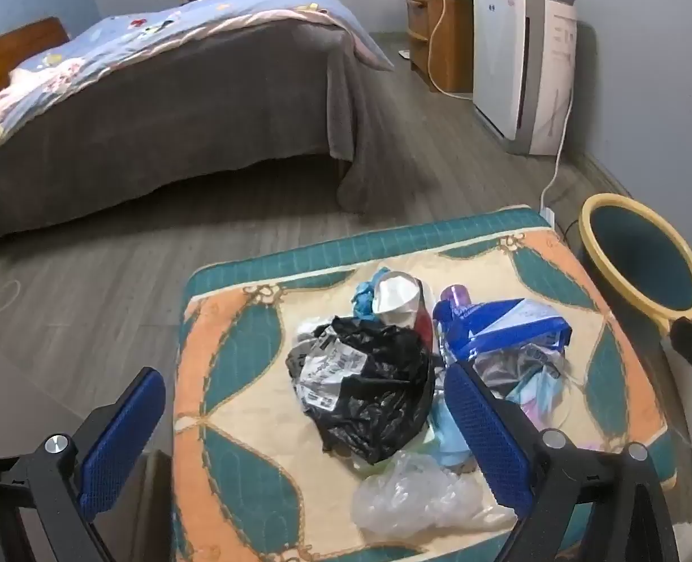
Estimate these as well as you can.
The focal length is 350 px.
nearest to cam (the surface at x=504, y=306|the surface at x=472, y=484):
the surface at x=472, y=484
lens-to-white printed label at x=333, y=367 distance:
0.294 m
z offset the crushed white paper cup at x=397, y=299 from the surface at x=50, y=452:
0.274 m
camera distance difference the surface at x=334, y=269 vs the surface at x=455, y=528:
0.194 m
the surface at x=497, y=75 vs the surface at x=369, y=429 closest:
the surface at x=369, y=429
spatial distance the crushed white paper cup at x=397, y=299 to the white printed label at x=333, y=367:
0.087 m
